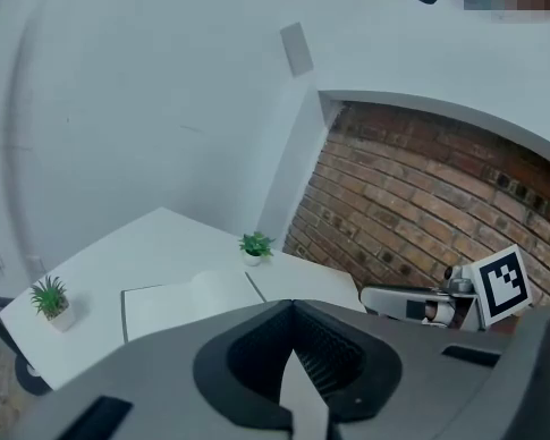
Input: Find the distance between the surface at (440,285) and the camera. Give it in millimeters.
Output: 379mm.
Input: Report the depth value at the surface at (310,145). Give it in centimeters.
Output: Roughly 77.1cm.
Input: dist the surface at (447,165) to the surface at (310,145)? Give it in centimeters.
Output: Roughly 58.4cm in a straight line.
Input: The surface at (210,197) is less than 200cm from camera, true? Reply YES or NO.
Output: YES
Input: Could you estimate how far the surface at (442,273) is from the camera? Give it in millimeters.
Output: 379mm, roughly.
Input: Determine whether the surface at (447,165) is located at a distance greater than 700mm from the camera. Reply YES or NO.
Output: NO
